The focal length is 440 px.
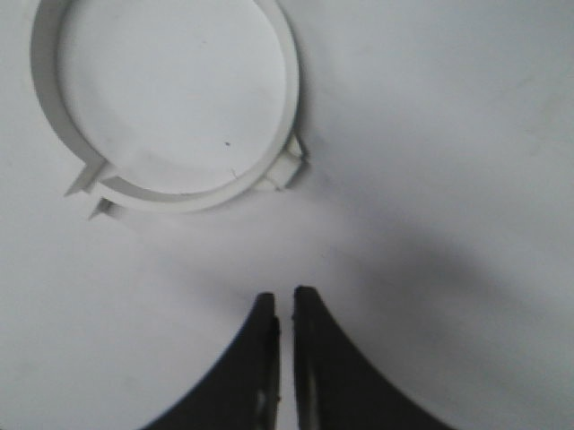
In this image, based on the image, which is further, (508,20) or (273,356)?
(508,20)

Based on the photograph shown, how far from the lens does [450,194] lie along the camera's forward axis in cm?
22.0

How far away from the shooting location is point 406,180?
21.9cm

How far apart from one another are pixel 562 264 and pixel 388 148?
0.109 meters

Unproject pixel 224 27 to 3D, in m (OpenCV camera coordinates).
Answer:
(-0.028, -0.083, 0.207)

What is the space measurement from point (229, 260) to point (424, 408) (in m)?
0.170

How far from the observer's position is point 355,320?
9.21 inches

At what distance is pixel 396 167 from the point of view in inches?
8.58

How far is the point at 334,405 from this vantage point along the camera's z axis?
7.7 centimetres

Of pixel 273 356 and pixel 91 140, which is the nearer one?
pixel 273 356

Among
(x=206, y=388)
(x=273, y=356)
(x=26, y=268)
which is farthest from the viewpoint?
(x=26, y=268)

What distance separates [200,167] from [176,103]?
32 mm

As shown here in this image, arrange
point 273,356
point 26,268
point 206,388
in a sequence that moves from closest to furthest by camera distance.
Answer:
point 206,388
point 273,356
point 26,268

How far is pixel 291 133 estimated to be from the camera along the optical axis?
21.1 cm

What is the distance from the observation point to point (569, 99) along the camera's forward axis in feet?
0.693

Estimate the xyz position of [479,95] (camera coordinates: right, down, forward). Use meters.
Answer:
(0.093, -0.052, 0.211)

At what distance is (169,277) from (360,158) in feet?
0.377

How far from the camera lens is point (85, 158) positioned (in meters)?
0.207

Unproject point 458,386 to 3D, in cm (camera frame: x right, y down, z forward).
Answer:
(9.4, 9.8, 24.1)

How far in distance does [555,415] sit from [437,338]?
0.270 ft

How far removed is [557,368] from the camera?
0.238m

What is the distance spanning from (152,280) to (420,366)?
5.89 inches

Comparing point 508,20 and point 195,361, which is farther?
point 195,361
